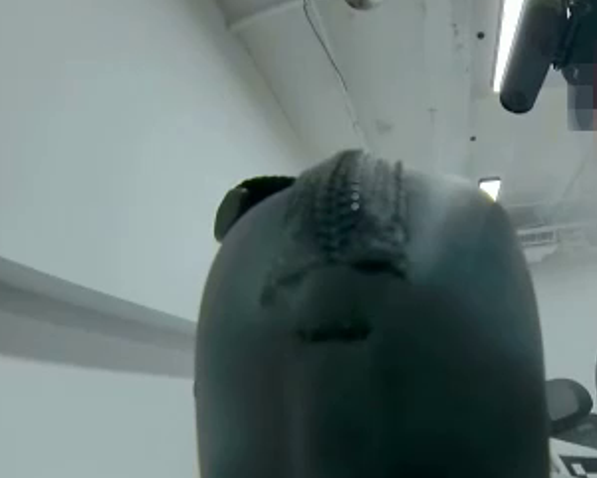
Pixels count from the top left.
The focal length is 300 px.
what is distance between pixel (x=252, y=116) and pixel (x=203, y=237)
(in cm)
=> 95.3 cm.
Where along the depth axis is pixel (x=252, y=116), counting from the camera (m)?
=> 1.844 m.
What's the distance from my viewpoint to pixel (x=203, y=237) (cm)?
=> 119.6 cm.
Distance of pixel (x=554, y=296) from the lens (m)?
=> 3.239 m.
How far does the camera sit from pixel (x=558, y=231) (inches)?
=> 139.3 in.
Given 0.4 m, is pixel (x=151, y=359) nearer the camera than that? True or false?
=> False.
